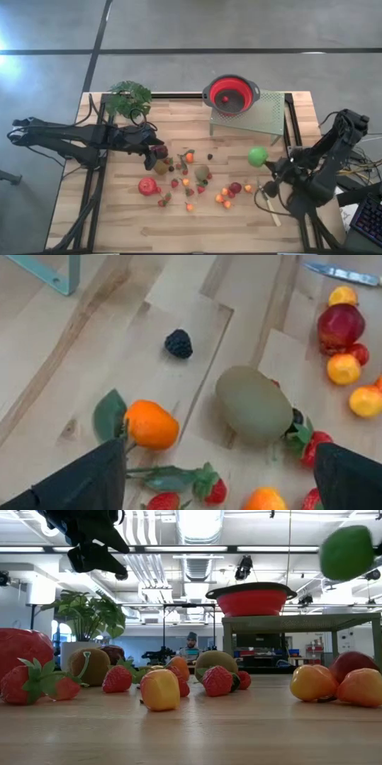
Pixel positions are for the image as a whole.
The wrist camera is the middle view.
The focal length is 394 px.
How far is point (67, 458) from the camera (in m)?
0.296
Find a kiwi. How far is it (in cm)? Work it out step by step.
Position in the image: (253, 403)
Opposite edges: (221, 374), (282, 435)
Span in the image = √((282 - 221)² + (435 - 374)²) = 86 px
Actual span ≈ 7.2 cm
Distance from the camera = focal length × actual span / span in the image = 394 × 7.2 / 86 = 33.0 cm
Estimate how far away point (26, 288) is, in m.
0.362
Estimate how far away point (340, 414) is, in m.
0.386
